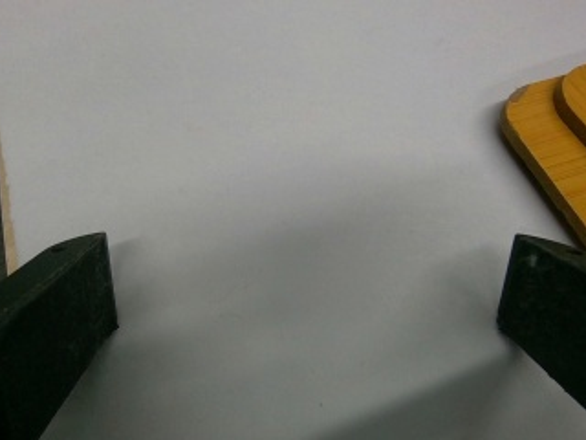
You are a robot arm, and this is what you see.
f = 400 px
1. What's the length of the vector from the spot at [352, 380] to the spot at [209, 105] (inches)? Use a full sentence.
As the crow flies, the spot at [352, 380] to the spot at [209, 105] is 3.6 in.
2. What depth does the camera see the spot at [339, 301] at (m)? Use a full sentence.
Looking through the camera, the spot at [339, 301] is about 0.100 m away.
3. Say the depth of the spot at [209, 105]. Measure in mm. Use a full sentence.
The spot at [209, 105] sits 127 mm from the camera.
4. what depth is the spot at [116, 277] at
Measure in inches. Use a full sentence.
The camera sees the spot at [116, 277] at a depth of 4.0 in.
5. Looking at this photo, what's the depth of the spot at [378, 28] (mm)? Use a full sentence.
Measured from the camera, the spot at [378, 28] is 145 mm away.
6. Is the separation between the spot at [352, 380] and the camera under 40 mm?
No
